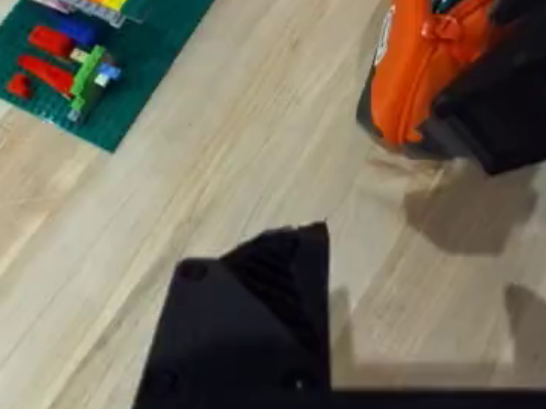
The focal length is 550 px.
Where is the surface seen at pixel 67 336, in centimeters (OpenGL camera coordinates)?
(-13.7, -8.9, -39.3)

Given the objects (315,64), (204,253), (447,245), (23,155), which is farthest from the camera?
(23,155)

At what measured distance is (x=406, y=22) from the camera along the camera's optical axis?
31.7 cm

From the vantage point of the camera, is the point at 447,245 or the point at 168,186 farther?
the point at 168,186

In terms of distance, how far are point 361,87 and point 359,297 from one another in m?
0.15

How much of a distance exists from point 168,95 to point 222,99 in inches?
1.76

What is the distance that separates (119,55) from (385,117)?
0.23 meters

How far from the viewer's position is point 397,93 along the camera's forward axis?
1.077ft

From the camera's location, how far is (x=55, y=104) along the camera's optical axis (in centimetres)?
45.1

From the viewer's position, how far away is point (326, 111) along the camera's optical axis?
40.3 cm

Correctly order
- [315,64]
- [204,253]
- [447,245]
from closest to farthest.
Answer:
[447,245]
[204,253]
[315,64]

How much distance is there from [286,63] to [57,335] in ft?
0.83

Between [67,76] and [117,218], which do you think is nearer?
[117,218]

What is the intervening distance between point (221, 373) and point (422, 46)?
249mm

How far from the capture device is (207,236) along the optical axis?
0.39 meters

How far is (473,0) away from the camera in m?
0.30

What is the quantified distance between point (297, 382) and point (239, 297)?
0.03m

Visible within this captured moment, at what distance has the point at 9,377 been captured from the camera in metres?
0.39

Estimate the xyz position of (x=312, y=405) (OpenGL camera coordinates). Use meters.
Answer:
(0.007, -0.036, -0.099)

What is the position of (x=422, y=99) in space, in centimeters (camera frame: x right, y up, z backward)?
(8.9, 6.3, -32.3)

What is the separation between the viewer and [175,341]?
12.2 centimetres

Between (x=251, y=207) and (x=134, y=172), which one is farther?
(x=134, y=172)

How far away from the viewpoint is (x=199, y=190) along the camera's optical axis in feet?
1.33
